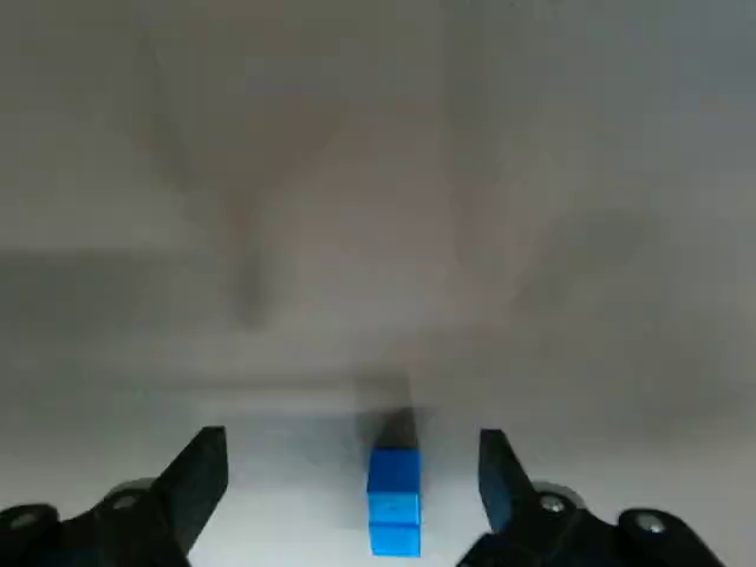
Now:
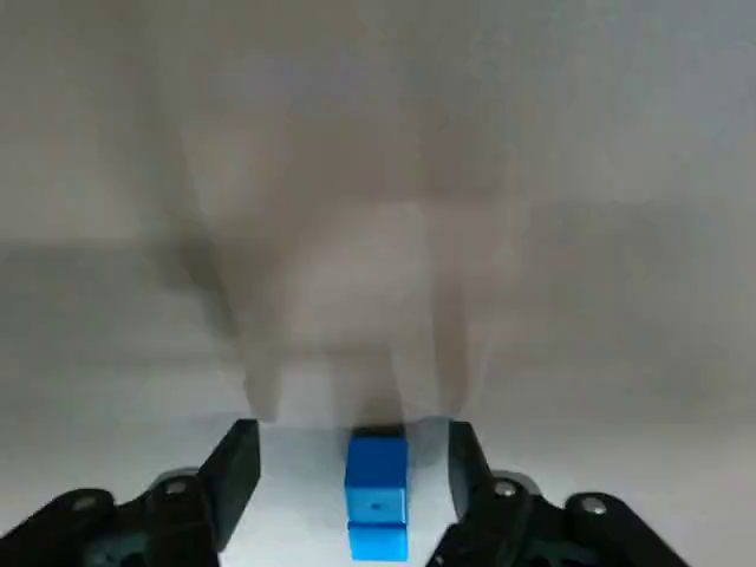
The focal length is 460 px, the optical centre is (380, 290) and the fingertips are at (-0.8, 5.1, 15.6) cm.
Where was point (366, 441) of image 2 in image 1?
[386, 452]
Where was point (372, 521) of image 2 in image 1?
[389, 521]
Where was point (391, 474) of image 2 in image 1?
[409, 481]
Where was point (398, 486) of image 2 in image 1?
[414, 491]
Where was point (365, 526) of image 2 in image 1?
[382, 525]
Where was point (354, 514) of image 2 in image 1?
[374, 515]
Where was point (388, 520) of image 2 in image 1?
[403, 521]
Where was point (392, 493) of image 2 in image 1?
[408, 497]
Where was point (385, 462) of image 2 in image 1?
[403, 470]
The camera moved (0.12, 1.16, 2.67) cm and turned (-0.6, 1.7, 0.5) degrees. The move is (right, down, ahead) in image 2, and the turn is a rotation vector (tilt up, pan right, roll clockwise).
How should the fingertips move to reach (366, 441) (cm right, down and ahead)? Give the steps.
Match in image 1: (386, 452)
Lens distortion: small
Without the rotation = (386, 452) rotated by (0.6, -1.7, -0.5) degrees = (374, 447)
Parallax in x = 374 - 366 = 8 px, too small to triangulate
Estimated depth ≈ 14.9 cm
Right of the camera = (x - centre x) · depth / focal length = (366 - 380) · 14.9 / 460 = -0.5 cm
Down from the camera = (y - centre y) · depth / focal length = (441 - 290) · 14.9 / 460 = 4.9 cm
From the fingertips = (right, down, depth) - fingertips = (-0.5, 4.9, 14.9) - (-0.8, 5.1, 15.6) = (0.3, -0.2, -0.7) cm
Is that point where the fingertips would close? yes
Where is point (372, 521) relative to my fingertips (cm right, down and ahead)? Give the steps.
Match in image 1: (389, 521)
Lens distortion: small
Without the rotation = (389, 521) rotated by (0.6, -1.7, -0.5) degrees = (377, 515)
Parallax in y = 515 - 521 = -6 px, too small to triangulate
Estimated depth ≈ 14.2 cm
Right of the camera = (x - centre x) · depth / focal length = (372 - 380) · 14.2 / 460 = -0.2 cm
Down from the camera = (y - centre y) · depth / focal length = (521 - 290) · 14.2 / 460 = 7.1 cm
From the fingertips = (right, down, depth) - fingertips = (-0.2, 7.1, 14.2) - (-0.8, 5.1, 15.6) = (0.6, 2.0, -1.4) cm
Is that point where the fingertips would close? no
